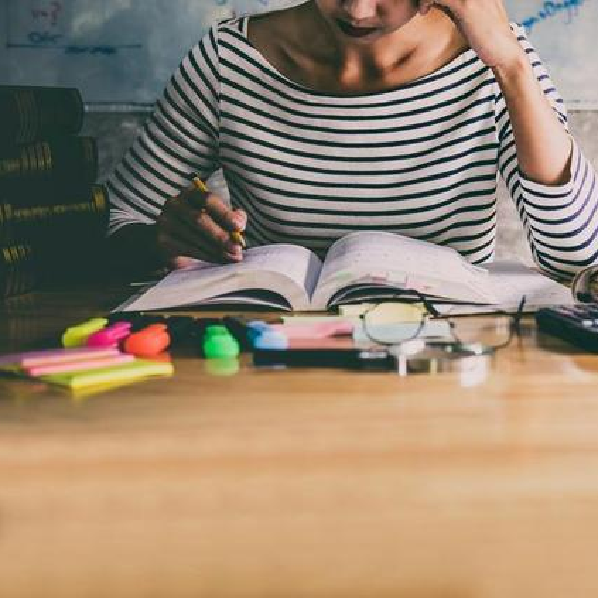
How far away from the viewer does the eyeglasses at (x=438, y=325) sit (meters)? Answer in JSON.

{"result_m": 1.37}

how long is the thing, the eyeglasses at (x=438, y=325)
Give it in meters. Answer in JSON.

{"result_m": 0.14}

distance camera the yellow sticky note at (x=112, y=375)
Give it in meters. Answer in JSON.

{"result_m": 1.20}

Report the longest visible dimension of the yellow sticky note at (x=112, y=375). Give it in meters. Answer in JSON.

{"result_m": 0.10}

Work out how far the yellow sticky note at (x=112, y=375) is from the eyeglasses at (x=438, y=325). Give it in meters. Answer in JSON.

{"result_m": 0.30}

